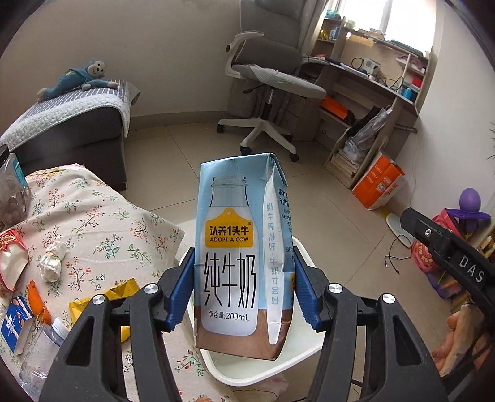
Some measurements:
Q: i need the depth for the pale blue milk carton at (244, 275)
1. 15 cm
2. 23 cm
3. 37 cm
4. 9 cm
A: 4. 9 cm
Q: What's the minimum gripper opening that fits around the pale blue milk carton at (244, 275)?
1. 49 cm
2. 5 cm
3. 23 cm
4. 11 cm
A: 2. 5 cm
